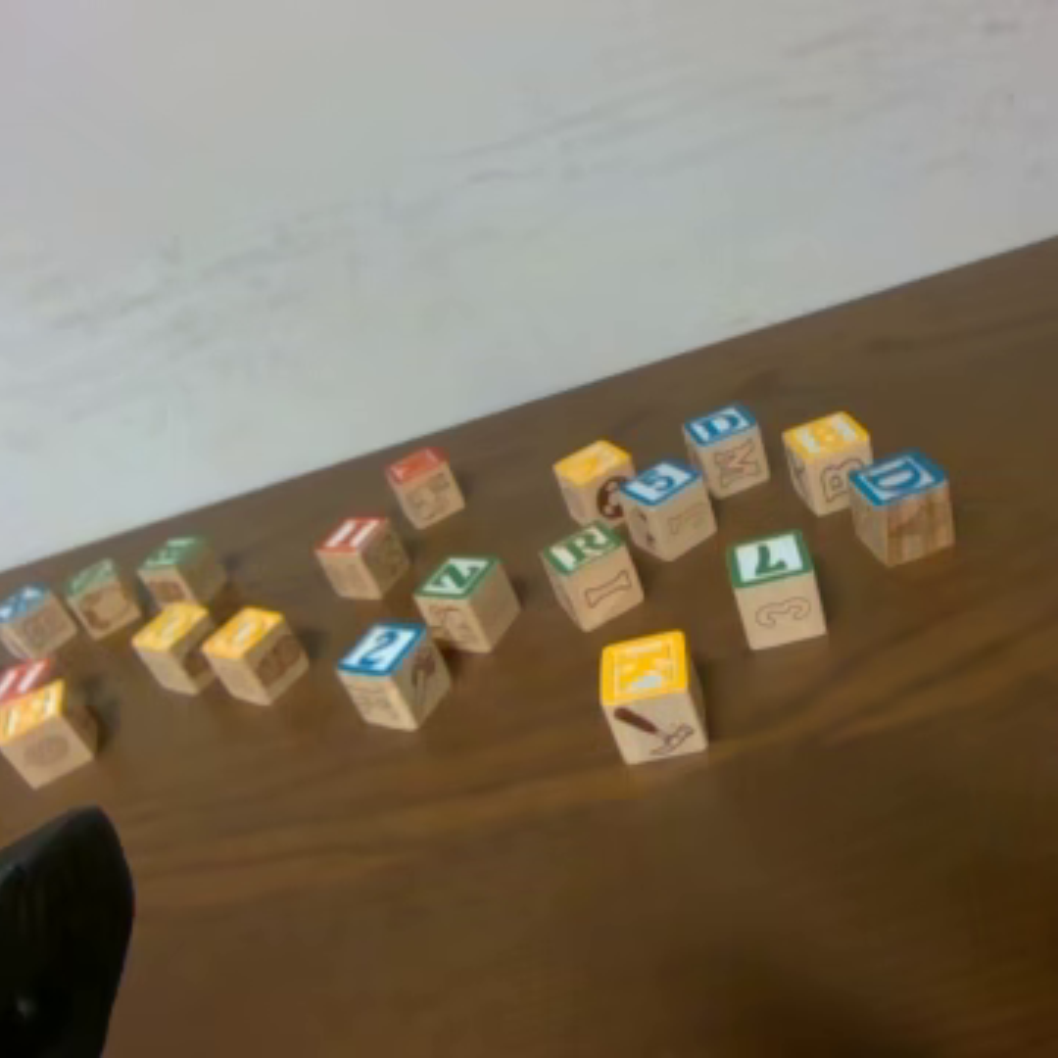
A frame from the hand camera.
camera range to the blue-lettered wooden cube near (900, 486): 37.1 centimeters.
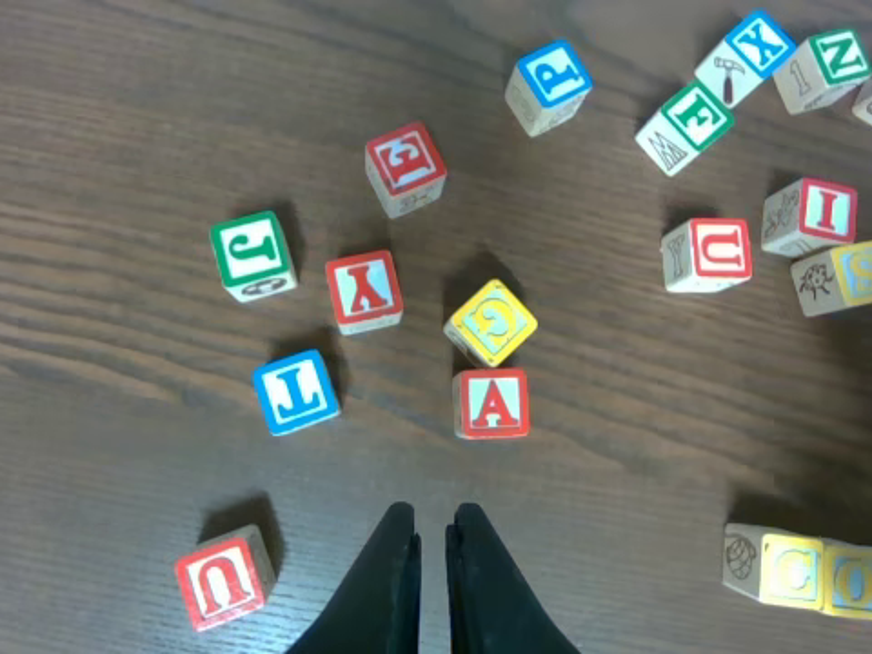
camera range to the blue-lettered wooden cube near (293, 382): 25.6 centimeters.
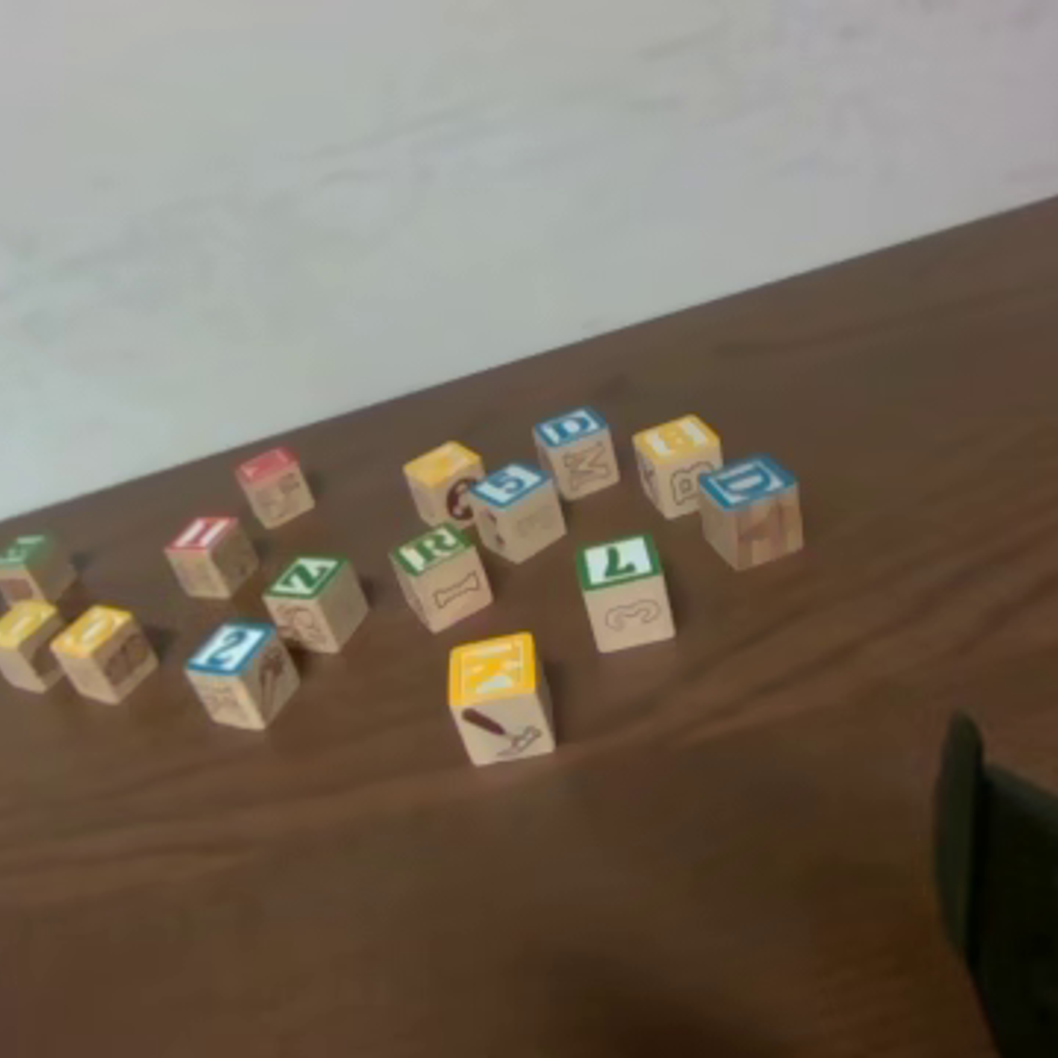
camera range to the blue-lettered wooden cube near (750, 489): 37.1 centimeters.
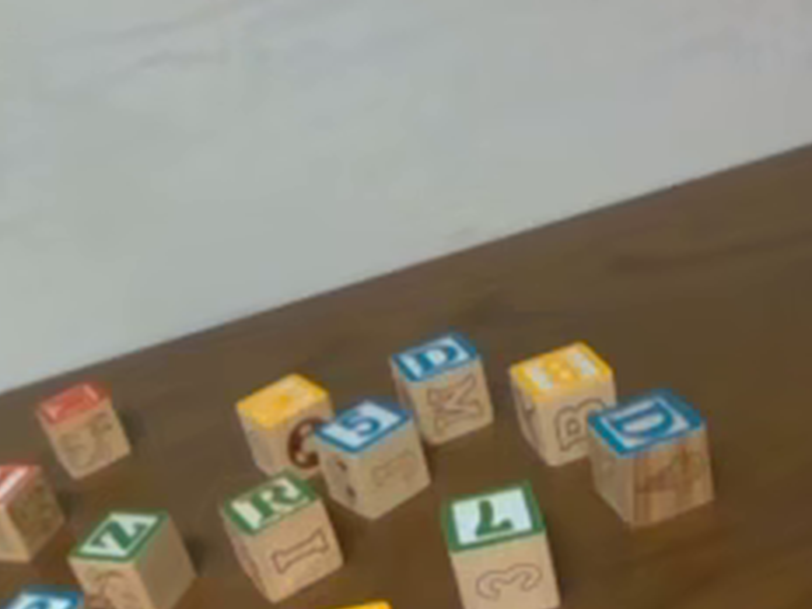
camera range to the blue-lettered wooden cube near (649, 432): 37.1 centimeters.
